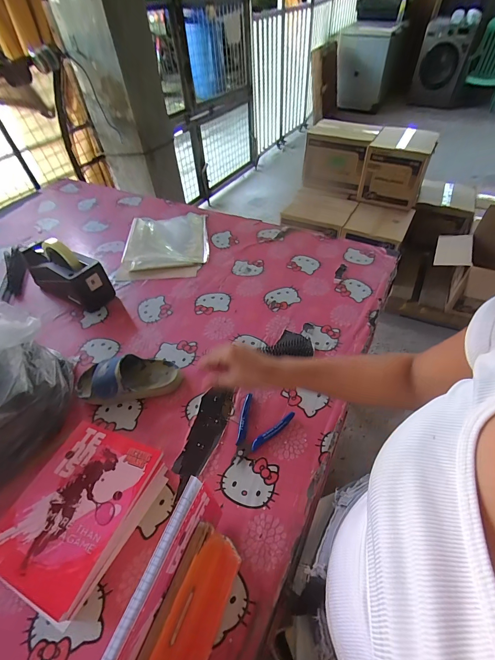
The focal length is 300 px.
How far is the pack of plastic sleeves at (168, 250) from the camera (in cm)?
82.7
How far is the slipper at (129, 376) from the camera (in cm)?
53.6
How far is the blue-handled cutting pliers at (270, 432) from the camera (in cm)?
48.5
